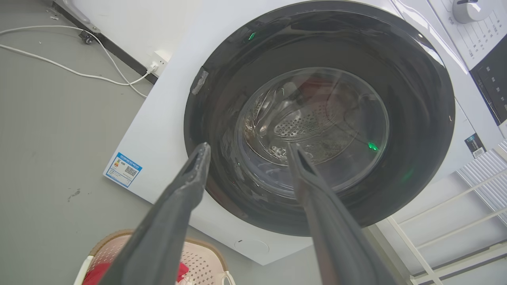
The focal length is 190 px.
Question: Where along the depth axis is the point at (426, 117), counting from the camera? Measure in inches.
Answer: 13.0

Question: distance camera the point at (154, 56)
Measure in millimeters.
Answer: 1005

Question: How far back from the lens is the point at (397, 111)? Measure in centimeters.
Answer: 34.4

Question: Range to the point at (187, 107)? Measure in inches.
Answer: 14.8

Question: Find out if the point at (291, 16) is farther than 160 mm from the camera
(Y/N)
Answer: Y

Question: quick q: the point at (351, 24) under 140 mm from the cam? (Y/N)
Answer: N

